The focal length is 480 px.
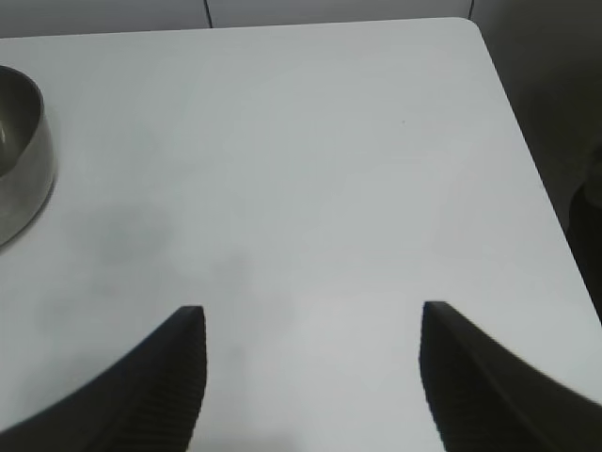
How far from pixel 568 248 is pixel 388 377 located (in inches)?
7.61

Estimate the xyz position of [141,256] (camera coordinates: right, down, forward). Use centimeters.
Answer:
(-13.5, 3.4, 40.3)

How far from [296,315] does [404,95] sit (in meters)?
0.30

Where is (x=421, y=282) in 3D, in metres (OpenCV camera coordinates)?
(0.093, 0.054, 0.384)

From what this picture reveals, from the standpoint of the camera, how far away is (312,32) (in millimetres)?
629

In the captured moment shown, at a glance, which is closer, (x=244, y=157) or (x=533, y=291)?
(x=533, y=291)

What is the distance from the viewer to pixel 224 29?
632mm

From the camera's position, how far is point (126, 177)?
0.46 meters

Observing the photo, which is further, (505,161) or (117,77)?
(117,77)

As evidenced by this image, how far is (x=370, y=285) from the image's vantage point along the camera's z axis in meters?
0.38

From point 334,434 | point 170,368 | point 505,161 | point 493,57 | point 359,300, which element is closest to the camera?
point 170,368

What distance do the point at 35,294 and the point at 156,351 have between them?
13.44 inches

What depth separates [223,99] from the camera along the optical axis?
1.771 feet

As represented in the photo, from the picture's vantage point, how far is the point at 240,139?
19.51 inches

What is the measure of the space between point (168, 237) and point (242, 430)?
6.92 inches

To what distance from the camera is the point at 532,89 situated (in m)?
0.77

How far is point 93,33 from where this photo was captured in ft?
2.19
